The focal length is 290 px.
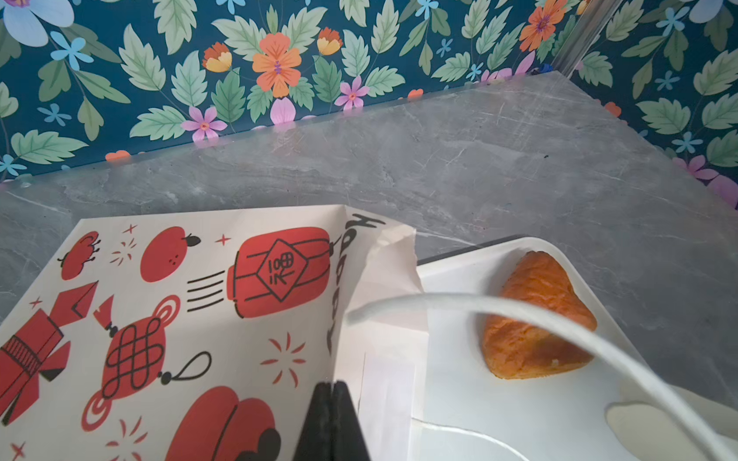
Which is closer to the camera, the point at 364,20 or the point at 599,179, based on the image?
the point at 364,20

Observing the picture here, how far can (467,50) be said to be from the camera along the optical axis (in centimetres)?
54.8

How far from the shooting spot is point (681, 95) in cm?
55.2

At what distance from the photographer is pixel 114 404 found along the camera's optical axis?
5.56 inches

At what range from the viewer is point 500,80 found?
0.624m

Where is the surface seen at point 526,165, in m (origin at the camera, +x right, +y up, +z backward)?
(0.232, 0.091, -0.475)

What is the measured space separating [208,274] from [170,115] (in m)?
0.323

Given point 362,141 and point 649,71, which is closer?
point 362,141

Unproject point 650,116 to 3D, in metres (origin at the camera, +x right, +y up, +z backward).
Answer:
(0.495, 0.189, -0.593)

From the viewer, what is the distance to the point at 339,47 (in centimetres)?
43.7

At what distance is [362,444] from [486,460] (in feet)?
0.826

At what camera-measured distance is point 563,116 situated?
0.557 metres

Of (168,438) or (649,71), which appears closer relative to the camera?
(168,438)

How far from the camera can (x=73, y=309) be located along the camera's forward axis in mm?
184

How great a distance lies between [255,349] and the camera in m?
0.147

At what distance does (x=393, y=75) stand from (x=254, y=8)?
0.245m

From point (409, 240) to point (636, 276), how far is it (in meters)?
0.396

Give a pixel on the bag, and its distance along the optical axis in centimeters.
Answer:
(158, 307), 17.5 centimeters
